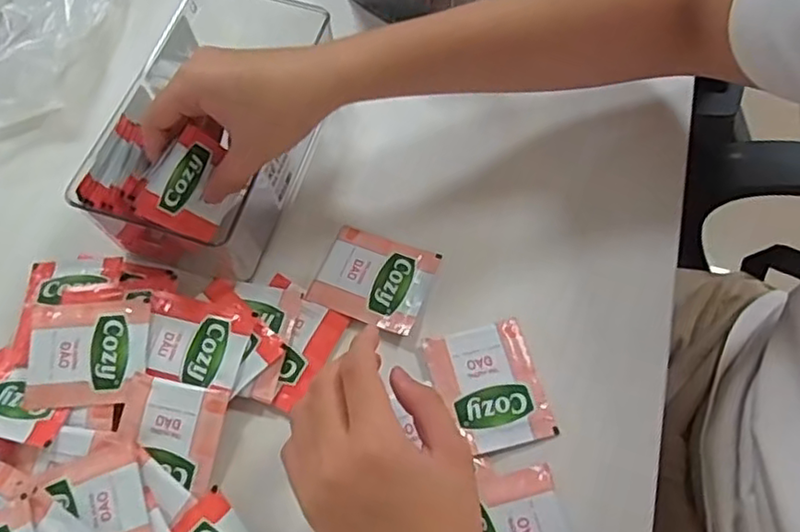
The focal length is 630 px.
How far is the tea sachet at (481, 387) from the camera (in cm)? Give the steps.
Opposite edges: (466, 331), (511, 448)
Actual span ≈ 7.8 cm
Span in the image = √((511 − 466)² + (448 − 331)²) = 125 px
Distance = focal length × actual span / span in the image = 630 × 7.8 / 125 = 39.3 cm
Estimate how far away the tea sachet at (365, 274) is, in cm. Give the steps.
Opposite edges: (325, 257), (426, 299)
Actual span ≈ 7.5 cm
Span in the image = √((426 − 325)² + (299 − 257)²) = 109 px
Distance = focal length × actual span / span in the image = 630 × 7.5 / 109 = 43.3 cm
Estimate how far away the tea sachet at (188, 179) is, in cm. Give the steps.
Opposite edges: (214, 124), (152, 224)
Actual span ≈ 7.9 cm
Span in the image = √((214 − 152)² + (224 − 124)²) = 118 px
Distance = focal length × actual span / span in the image = 630 × 7.9 / 118 = 42.2 cm
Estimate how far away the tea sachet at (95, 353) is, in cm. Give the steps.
Opposite edges: (27, 353), (146, 353)
Actual span ≈ 7.7 cm
Span in the image = 146 − 27 = 119 px
Distance = focal length × actual span / span in the image = 630 × 7.7 / 119 = 40.8 cm
